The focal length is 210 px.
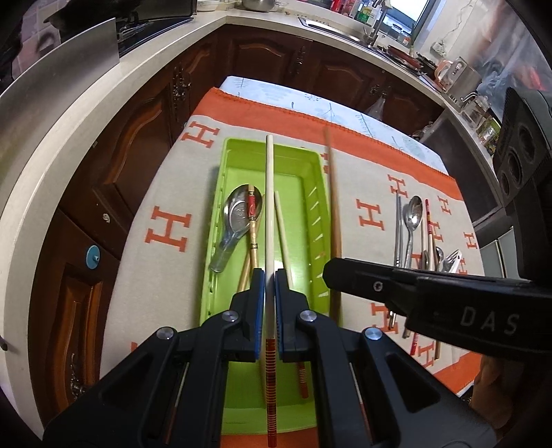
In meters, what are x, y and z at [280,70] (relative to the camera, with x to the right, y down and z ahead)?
(0.039, -0.605, 0.725)

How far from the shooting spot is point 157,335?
0.204ft

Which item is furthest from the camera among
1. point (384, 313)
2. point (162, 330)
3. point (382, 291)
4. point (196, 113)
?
point (196, 113)

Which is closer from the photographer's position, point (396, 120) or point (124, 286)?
point (124, 286)

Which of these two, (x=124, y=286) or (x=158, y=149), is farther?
(x=158, y=149)

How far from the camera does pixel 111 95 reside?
0.180m

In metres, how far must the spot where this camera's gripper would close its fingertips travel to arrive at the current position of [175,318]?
0.116

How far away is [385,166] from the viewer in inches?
14.19

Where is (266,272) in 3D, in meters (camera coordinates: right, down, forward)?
(-0.003, 0.034, 0.126)

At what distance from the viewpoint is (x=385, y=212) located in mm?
300

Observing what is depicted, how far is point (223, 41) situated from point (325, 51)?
40.7 cm

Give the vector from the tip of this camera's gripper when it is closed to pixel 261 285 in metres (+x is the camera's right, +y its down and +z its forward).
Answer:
(-0.004, 0.000, -0.026)

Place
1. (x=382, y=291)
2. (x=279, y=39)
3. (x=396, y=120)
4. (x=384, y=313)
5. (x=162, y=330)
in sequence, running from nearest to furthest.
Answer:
(x=162, y=330)
(x=382, y=291)
(x=384, y=313)
(x=279, y=39)
(x=396, y=120)

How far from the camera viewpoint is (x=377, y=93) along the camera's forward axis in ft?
2.503

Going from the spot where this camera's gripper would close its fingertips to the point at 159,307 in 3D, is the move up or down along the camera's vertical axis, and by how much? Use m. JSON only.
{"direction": "down", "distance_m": 0.052}

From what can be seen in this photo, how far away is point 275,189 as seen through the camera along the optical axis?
0.879 ft

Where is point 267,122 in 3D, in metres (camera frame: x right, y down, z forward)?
(-0.005, -0.158, 0.333)

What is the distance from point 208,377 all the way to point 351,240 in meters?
0.246

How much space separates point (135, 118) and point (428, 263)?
1.794 feet

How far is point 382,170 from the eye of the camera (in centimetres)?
35.2

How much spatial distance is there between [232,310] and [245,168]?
0.702 ft

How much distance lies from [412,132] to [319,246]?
1.120 metres

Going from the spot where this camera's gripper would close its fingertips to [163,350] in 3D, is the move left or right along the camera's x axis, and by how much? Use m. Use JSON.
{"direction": "left", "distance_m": 0.036}

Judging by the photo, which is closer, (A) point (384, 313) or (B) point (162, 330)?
(B) point (162, 330)

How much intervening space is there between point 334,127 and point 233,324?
1.297 feet

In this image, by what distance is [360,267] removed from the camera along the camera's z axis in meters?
0.103

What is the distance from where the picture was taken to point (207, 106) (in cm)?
30.7
